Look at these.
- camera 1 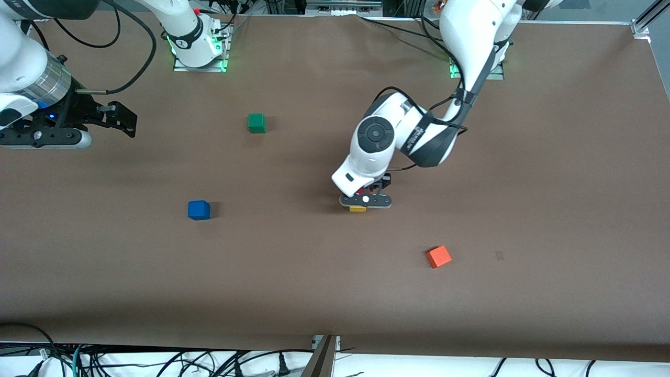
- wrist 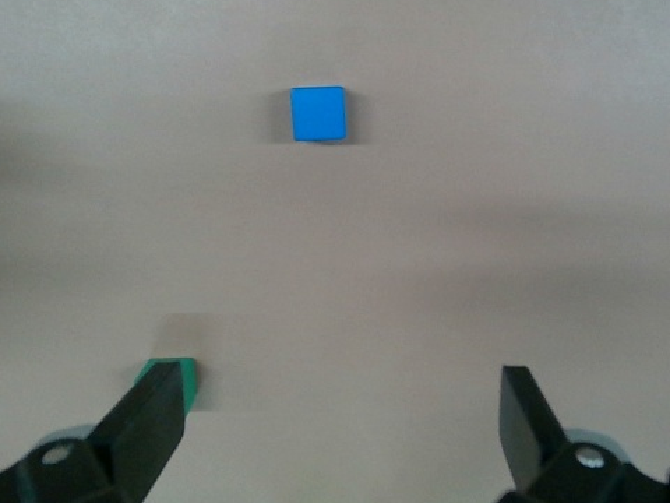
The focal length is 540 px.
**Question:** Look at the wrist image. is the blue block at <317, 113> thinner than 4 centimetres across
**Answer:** no

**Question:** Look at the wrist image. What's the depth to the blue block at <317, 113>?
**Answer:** 51.3 centimetres

